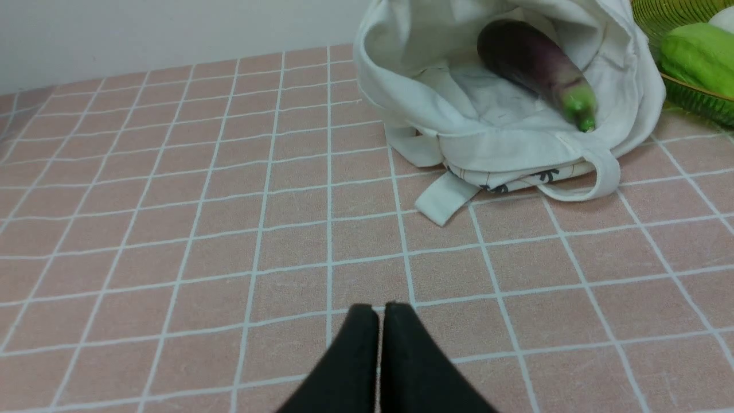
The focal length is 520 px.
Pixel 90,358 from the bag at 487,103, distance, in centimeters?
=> Looks like 32.5 centimeters.
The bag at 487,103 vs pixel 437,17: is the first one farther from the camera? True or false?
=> true
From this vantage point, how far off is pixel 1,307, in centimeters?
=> The depth is 31.7 centimeters.
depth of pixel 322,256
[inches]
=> Pixel 322,256 sits about 12.6 inches away.
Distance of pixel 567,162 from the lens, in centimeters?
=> Estimated at 31.5 centimeters.
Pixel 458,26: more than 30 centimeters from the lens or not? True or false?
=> true
